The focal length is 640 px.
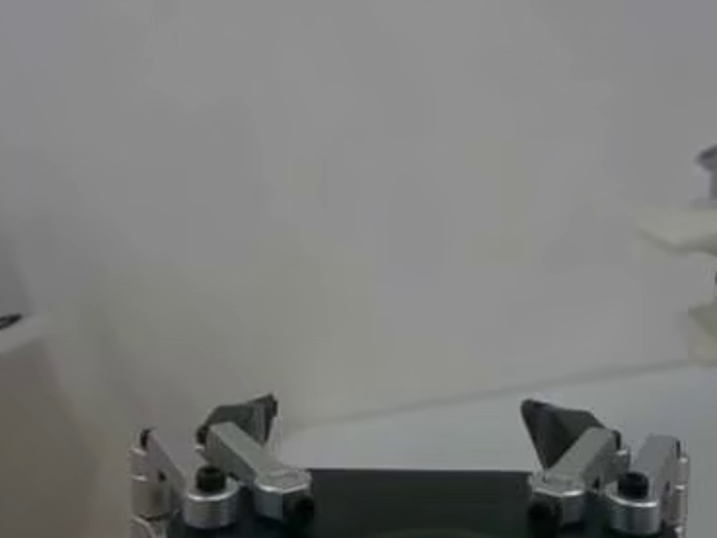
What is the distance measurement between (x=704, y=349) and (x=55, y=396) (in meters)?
0.794

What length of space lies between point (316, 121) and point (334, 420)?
335 millimetres

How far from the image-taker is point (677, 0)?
566mm

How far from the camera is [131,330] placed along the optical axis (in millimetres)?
799

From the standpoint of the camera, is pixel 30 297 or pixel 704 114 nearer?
pixel 704 114

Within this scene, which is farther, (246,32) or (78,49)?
(78,49)

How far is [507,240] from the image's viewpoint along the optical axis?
2.132 ft

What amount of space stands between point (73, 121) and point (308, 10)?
0.321 metres

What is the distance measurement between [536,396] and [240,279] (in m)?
0.350

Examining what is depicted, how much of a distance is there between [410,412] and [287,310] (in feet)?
0.582

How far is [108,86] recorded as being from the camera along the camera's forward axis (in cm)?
74.5

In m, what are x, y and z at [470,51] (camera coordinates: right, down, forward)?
(0.111, -0.214, 0.625)

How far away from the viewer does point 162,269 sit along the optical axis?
30.31 inches

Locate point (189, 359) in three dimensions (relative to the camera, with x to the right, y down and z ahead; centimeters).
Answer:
(-20.3, 10.9, 78.3)

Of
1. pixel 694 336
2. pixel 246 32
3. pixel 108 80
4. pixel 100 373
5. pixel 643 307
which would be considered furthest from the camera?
pixel 100 373

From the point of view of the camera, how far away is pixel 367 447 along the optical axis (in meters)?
0.642

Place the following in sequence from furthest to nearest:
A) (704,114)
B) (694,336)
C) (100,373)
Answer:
1. (100,373)
2. (704,114)
3. (694,336)

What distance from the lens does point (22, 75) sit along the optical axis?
775mm

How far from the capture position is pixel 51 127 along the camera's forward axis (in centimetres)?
77.7

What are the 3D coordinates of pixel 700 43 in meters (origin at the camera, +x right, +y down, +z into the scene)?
(0.312, -0.205, 0.567)

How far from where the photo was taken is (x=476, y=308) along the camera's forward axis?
67.1cm

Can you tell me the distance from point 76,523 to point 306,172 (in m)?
0.591
